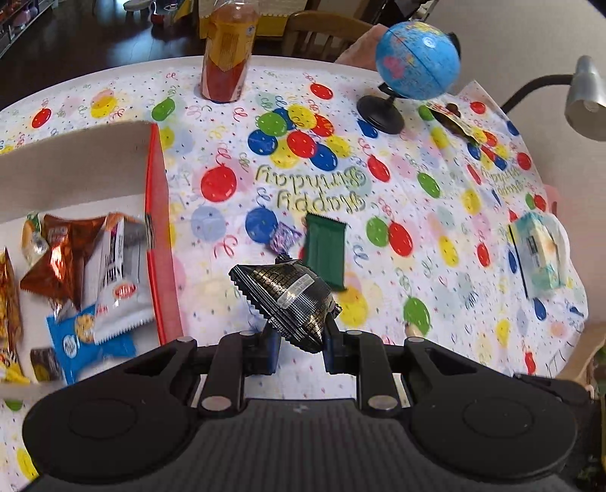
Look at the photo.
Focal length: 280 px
Between the blue globe at (417, 64) and the tissue pack at (538, 256), the one that lies farther from the camera is the tissue pack.
The picture puts the small purple candy at (283, 237) at a depth of 32 centimetres.
The camera sees the balloon-print tablecloth at (417, 227) at a depth of 39 centimetres.
The z-distance from the camera to the spot at (303, 323) is 13 centimetres.
Of the spot at (363, 70) and the tall orange bottle at (227, 49), the one farther from the camera is the spot at (363, 70).
The segment joining the green wrapped bar at (325, 248) and the tissue pack at (538, 256) has a length of 43 centimetres.
The green wrapped bar at (325, 248) lies at roughly 32 centimetres from the camera.
